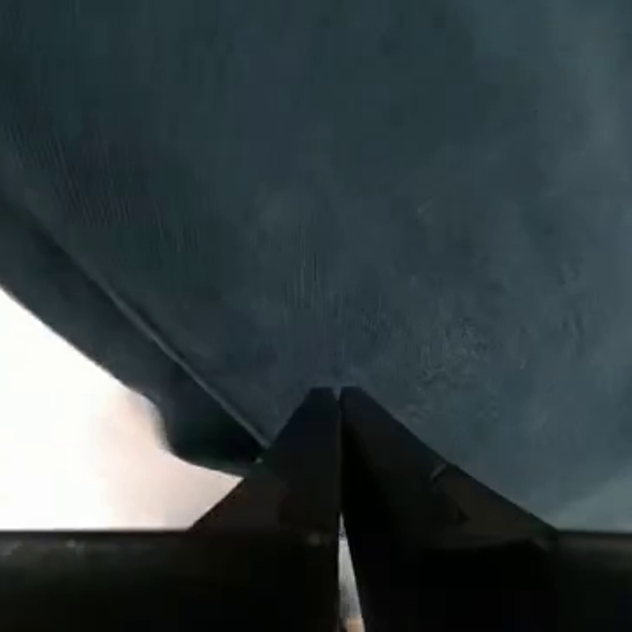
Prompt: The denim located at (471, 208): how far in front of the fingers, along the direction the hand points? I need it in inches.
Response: 2.5 inches

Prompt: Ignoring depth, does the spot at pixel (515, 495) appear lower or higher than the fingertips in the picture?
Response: Lower

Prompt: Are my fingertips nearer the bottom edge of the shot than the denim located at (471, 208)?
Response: Yes

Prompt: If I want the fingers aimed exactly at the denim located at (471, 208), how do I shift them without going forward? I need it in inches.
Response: Right by 1.7 inches, up by 1.1 inches

